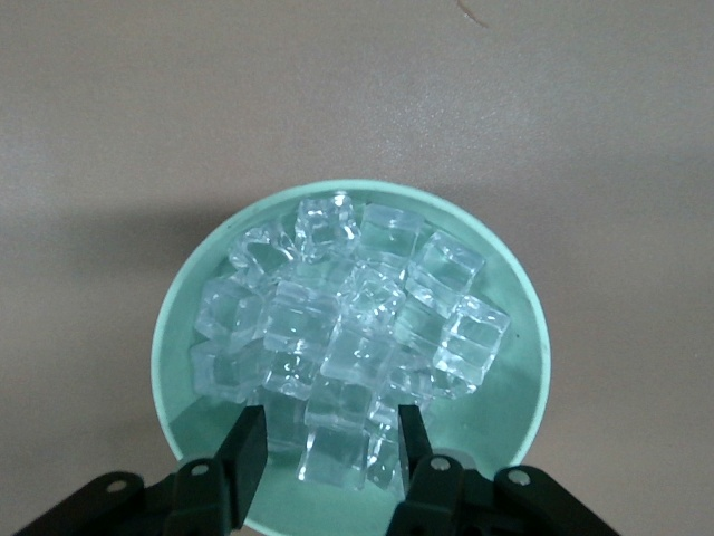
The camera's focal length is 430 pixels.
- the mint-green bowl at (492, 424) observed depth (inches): 6.4
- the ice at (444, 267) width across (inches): 0.9
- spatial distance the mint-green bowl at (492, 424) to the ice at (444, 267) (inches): 2.5
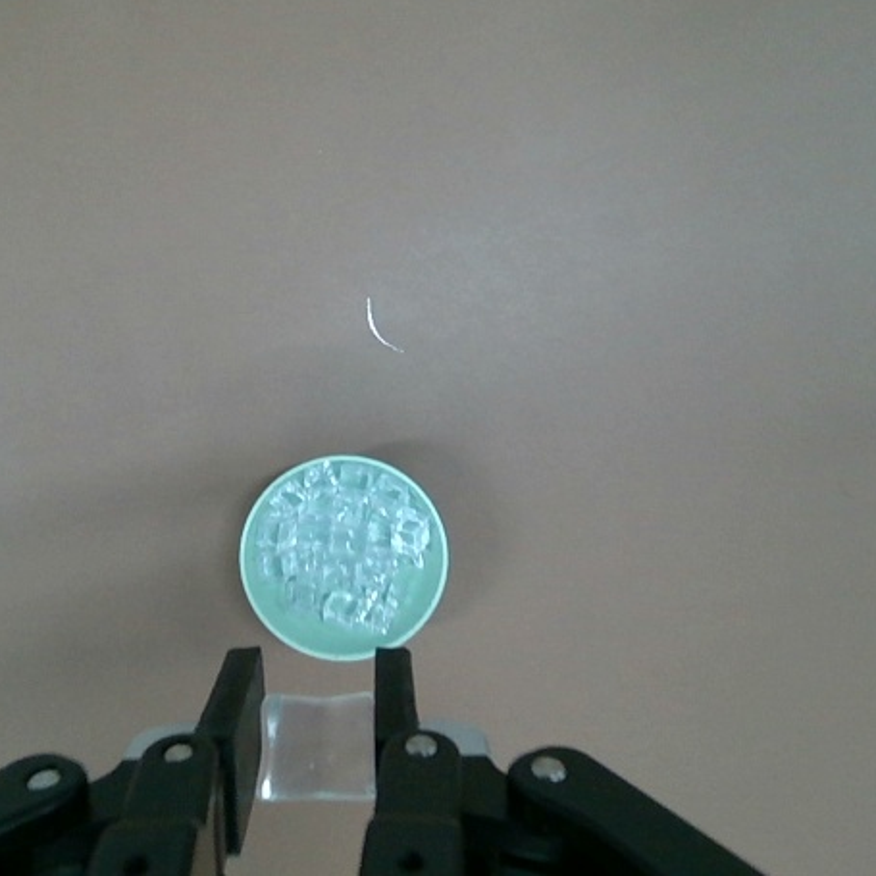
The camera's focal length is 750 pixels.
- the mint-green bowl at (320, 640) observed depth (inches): 19.4
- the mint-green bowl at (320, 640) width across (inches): 5.3
